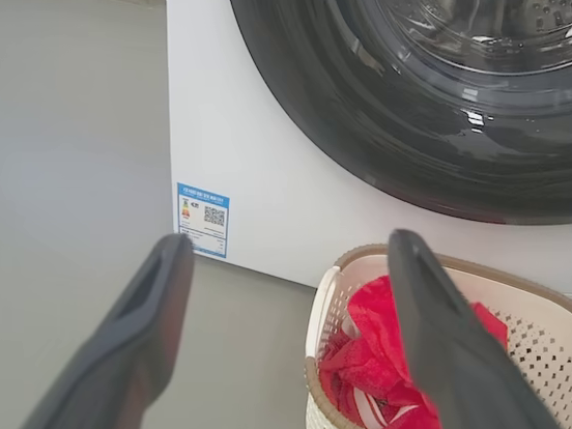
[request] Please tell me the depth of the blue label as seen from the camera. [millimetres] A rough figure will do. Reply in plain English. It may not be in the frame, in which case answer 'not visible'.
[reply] Along the camera's viewing axis, the blue label is 626 mm out.
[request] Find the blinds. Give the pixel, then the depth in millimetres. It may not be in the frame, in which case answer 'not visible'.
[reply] not visible
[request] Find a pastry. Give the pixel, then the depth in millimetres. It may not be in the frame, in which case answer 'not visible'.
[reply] not visible
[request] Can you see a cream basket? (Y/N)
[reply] Y
